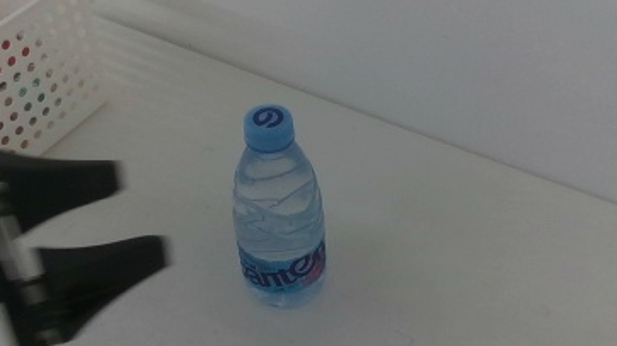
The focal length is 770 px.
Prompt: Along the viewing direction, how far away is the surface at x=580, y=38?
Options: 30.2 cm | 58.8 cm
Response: 58.8 cm

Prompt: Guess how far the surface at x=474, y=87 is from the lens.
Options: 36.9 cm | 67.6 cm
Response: 67.6 cm

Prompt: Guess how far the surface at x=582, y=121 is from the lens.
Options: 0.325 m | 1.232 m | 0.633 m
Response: 0.633 m

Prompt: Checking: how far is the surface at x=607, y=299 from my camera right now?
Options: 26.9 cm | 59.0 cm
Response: 59.0 cm

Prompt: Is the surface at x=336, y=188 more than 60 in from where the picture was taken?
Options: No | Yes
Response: No

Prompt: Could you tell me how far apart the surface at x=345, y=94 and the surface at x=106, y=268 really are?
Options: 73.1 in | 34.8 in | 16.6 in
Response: 16.6 in

